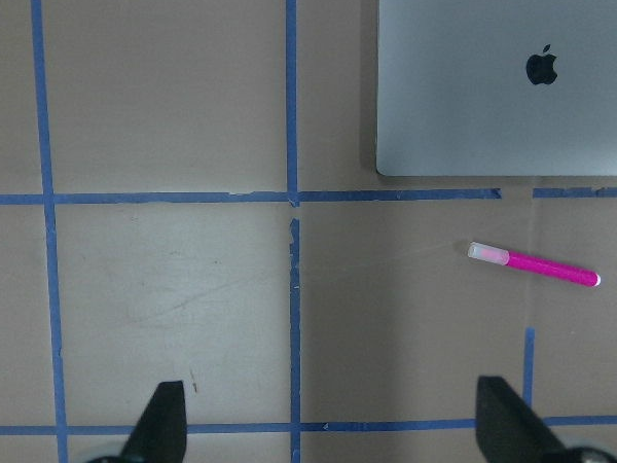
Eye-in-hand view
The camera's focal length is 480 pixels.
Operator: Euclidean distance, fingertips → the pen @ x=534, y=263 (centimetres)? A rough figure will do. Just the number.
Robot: 38
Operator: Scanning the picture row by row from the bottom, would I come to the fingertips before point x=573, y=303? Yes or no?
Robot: Yes.
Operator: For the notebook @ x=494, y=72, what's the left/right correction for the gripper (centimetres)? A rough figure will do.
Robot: right by 18
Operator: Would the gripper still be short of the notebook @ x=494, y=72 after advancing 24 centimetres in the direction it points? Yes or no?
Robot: Yes.
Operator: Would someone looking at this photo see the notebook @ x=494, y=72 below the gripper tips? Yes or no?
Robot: No.
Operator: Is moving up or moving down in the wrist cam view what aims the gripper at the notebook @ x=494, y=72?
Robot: up
